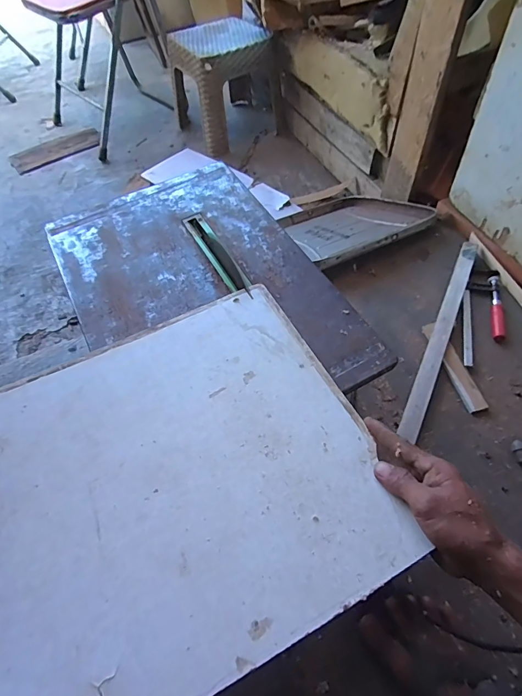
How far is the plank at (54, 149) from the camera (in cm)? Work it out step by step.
Opposite edges: (12, 167), (99, 133)
Physical size: about 35.1 cm
Size in pixels = sqrt((99 - 12)^2 + (167 - 133)^2) = 93 px
Focal length: about 400 px
Distance = focal length * physical size / size in pixels = 400 * 35.1 / 93 = 151.0 cm
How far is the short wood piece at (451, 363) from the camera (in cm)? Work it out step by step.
Opposite edges: (428, 324), (480, 412)
Physical size: about 19.2 cm
Size in pixels = sqrt((480 - 428)^2 + (412 - 324)^2) = 102 px
Distance = focal length * physical size / size in pixels = 400 * 19.2 / 102 = 75.3 cm
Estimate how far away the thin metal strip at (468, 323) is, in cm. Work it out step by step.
Opposite edges: (466, 290), (468, 367)
Physical size: about 15.2 cm
Size in pixels = sqrt((468 - 466)^2 + (367 - 290)^2) = 77 px
Distance = focal length * physical size / size in pixels = 400 * 15.2 / 77 = 79.0 cm
